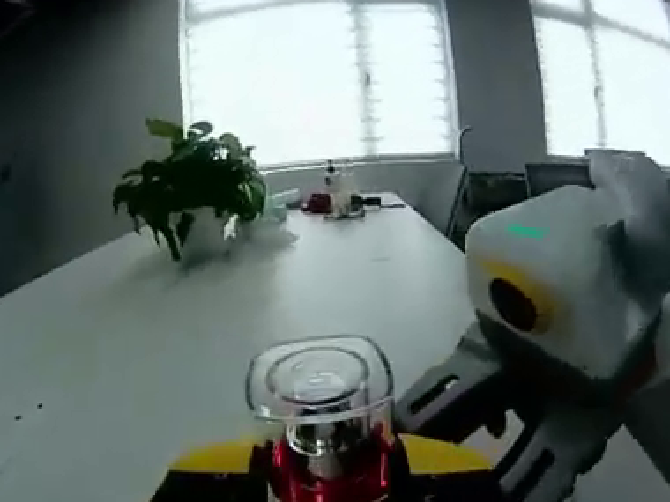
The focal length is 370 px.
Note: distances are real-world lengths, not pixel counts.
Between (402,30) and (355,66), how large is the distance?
1.354ft

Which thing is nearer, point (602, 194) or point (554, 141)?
point (602, 194)

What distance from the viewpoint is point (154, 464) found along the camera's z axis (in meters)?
0.242

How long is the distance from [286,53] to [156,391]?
2316 millimetres

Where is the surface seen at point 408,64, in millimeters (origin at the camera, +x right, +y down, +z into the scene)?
(471, -1210, 2161)

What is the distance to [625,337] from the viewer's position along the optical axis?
0.088 m

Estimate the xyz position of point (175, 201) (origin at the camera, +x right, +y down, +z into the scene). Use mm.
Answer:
(-359, -114, 782)

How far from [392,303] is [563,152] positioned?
235.8 cm

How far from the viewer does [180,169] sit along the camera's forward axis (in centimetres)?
78.1

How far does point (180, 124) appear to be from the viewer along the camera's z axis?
7.169 feet

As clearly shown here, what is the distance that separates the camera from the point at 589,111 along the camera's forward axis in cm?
208.6

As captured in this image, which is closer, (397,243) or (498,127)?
(397,243)

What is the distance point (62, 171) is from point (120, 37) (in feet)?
3.553

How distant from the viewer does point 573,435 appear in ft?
0.332

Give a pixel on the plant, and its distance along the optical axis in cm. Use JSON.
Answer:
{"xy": [189, 182], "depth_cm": 78.2}

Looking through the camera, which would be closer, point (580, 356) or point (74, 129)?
point (580, 356)

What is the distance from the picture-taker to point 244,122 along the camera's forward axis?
227.2cm

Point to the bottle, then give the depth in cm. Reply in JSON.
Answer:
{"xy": [321, 455], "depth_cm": 8.7}

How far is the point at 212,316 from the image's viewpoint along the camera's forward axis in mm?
535

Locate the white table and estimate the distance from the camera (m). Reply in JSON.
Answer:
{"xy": [96, 393], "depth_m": 0.335}
